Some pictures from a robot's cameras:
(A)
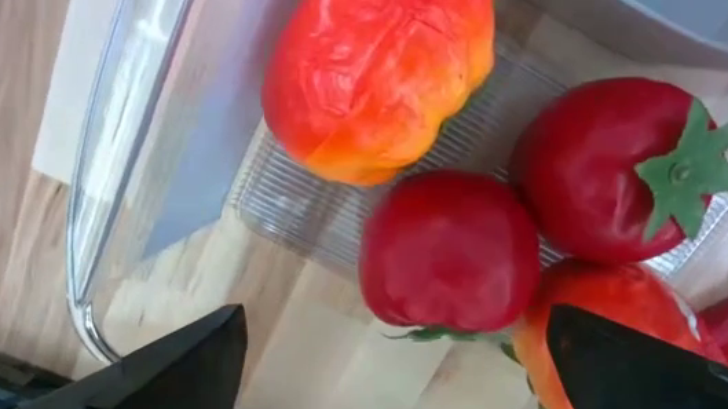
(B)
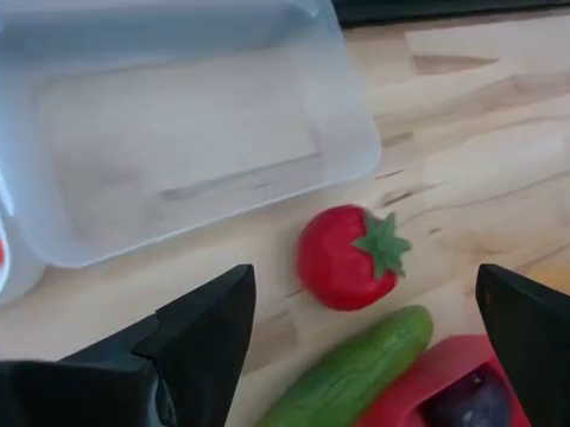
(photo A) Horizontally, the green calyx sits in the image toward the right.
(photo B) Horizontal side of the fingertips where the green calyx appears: right
